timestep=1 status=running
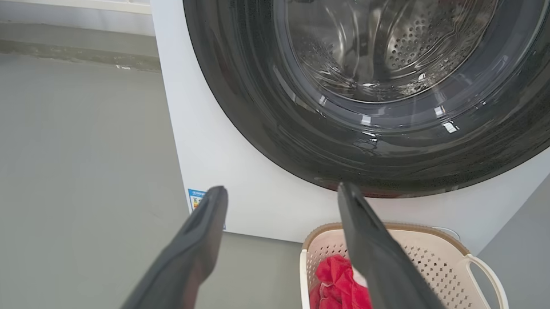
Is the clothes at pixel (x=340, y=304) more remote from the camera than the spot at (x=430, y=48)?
Yes
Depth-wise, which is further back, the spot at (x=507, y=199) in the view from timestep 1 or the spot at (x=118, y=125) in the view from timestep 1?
The spot at (x=118, y=125) in the view from timestep 1
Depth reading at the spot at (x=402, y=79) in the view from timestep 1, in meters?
0.355 m
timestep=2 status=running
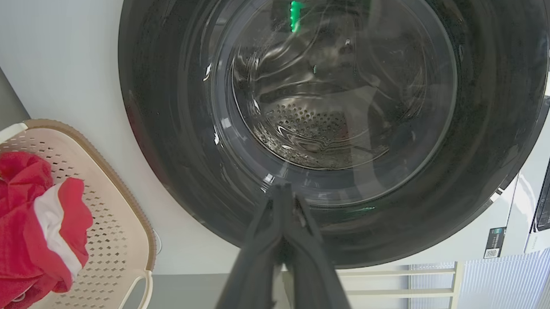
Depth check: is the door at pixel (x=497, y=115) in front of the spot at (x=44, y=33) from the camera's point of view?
Yes
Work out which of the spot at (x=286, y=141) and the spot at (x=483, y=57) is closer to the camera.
The spot at (x=483, y=57)
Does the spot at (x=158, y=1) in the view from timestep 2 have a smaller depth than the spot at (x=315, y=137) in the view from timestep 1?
Yes
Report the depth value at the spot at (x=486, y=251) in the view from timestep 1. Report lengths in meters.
0.580 m
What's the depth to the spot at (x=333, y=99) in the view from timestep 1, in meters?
0.374 m
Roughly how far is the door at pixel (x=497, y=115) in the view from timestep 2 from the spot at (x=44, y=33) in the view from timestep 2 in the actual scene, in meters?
0.523 m
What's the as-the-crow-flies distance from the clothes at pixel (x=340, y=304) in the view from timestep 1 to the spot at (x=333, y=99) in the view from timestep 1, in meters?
0.304 m
